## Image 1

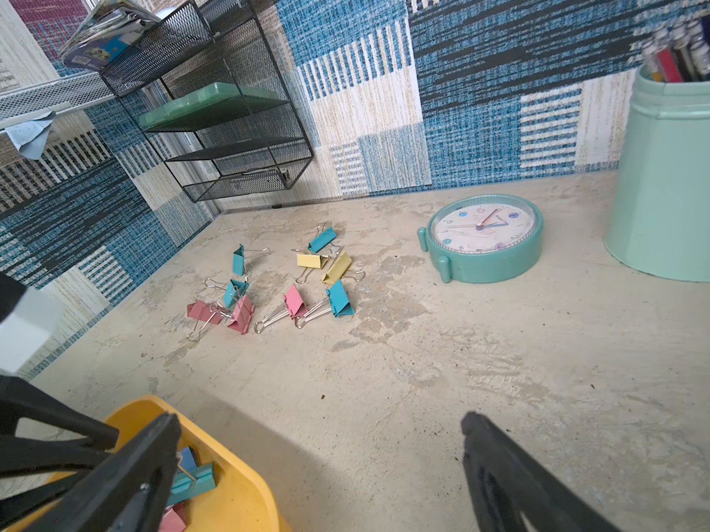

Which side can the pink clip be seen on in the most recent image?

left

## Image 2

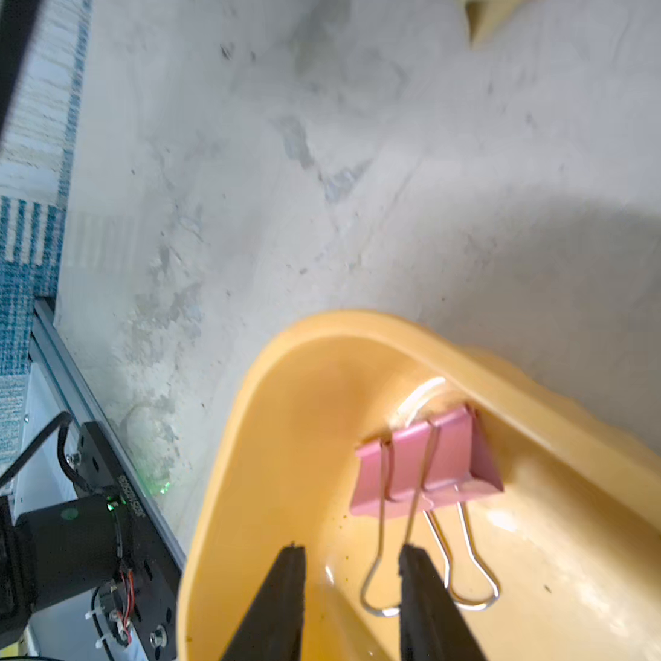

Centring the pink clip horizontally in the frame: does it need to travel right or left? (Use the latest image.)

left

